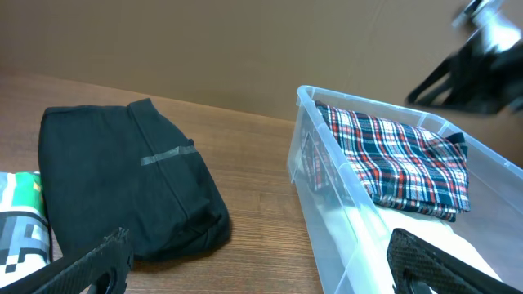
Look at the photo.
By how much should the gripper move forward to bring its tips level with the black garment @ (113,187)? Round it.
16 centimeters in the pointing direction.
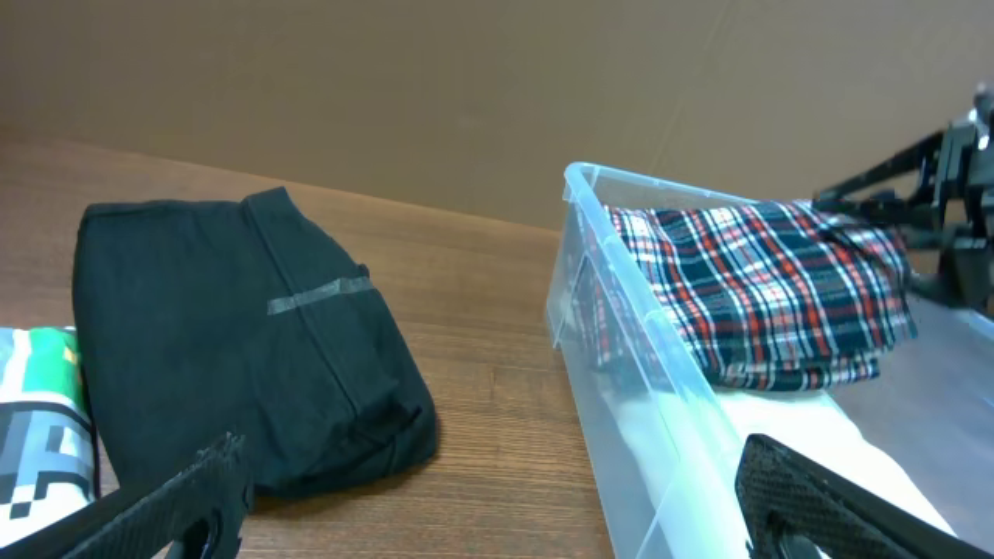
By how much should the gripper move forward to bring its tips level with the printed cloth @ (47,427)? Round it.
11 centimeters in the pointing direction.
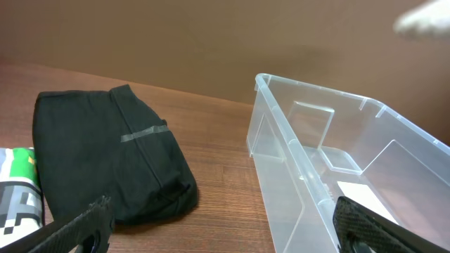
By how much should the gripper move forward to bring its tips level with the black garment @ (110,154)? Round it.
17 centimeters in the pointing direction.
